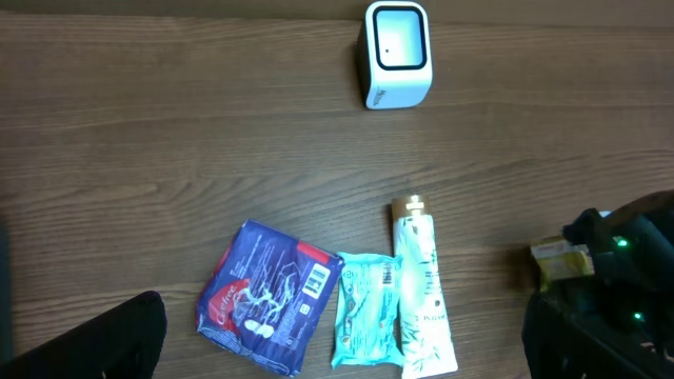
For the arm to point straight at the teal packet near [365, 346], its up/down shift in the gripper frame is 24.9cm down.
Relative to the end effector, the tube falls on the right.
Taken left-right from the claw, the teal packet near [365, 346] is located 3.1cm right.
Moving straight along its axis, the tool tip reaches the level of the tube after 21.3cm.
